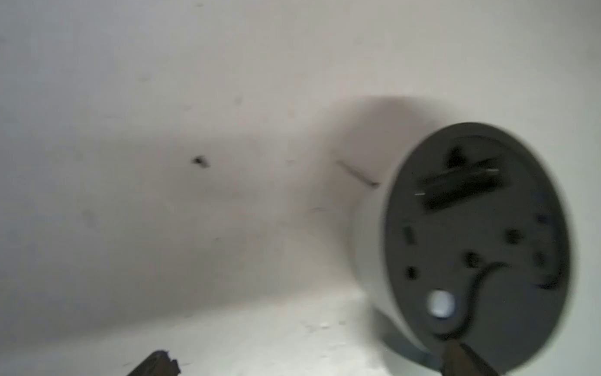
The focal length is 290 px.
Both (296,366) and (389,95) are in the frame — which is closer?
(296,366)

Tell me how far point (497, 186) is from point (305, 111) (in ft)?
0.37

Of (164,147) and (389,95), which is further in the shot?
(389,95)

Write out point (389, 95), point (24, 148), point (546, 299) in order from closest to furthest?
point (24, 148) → point (546, 299) → point (389, 95)

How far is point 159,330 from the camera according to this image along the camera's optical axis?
0.489ft

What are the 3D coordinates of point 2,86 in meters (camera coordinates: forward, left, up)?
(0.141, 0.155, 0.050)

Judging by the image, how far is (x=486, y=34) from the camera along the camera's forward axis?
24.0 centimetres

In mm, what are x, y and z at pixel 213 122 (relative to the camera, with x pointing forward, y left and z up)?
(170, 52, 36)

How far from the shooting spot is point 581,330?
0.23 metres

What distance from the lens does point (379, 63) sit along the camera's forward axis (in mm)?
208

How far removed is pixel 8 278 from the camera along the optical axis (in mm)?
132

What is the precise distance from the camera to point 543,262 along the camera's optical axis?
0.16 m

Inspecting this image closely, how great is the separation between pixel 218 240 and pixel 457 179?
13.2cm

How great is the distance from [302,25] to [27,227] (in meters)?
0.19

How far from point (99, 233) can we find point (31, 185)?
0.04 metres

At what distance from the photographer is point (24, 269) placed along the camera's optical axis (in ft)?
0.44

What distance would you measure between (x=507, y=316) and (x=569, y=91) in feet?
0.68

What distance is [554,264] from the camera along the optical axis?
16.6 cm

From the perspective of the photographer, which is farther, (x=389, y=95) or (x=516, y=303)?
(x=389, y=95)

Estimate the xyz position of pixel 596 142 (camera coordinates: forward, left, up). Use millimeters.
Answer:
(259, -245, 37)

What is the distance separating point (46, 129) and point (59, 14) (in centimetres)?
6.2

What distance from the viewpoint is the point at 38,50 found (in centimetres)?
14.8

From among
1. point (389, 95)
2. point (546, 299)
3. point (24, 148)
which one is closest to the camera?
point (24, 148)
